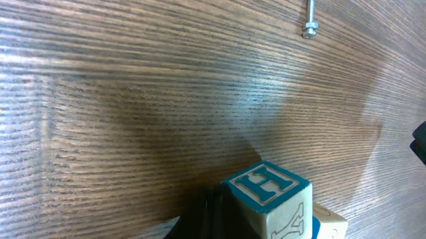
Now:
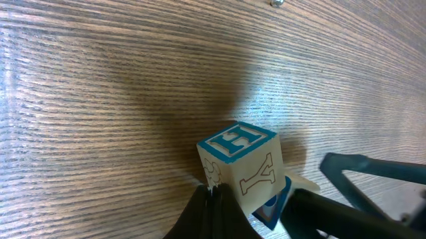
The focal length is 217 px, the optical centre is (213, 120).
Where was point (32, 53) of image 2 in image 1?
[70, 100]
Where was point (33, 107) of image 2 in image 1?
[67, 156]
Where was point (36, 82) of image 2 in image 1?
[72, 130]
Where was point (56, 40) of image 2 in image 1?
[94, 85]
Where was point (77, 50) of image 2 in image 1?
[115, 94]
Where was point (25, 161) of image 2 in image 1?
[56, 215]
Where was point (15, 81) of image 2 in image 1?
[51, 131]
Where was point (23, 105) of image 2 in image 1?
[57, 155]
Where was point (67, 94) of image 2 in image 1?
[102, 140]
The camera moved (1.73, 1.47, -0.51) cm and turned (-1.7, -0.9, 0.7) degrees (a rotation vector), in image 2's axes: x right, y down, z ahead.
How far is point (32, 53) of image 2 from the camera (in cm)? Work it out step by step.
Match in image 1: (70, 100)
Lens distortion: small
With the camera's turn undone = (70, 100) rotated by (1.7, 0.9, -0.7) degrees = (74, 95)
Disparity in x = 74 - 32 = 42 px
Pixels from centre = 74 - 213 = -139 px
Depth = (focal length · move right - pixels from centre · move ahead) / disparity = (217 · 1.73 - (-139) · (-0.51)) / 42 = (375.41 - 70.89) / 42 = 304.52 / 42 = 7.3 cm
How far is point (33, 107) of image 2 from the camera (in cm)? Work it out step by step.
Match in image 1: (67, 156)
Lens distortion: small
With the camera's turn undone = (67, 156) rotated by (1.7, 0.9, -0.7) degrees = (73, 151)
Disparity in y = 151 - 107 = 44 px
Pixels from centre = 151 - 120 = 31 px
Depth = (focal length · move down - pixels from centre · move ahead) / disparity = (217 · 1.47 - 31 · (-0.51)) / 44 = (318.99 - (-15.81)) / 44 = 334.8 / 44 = 7.6 cm
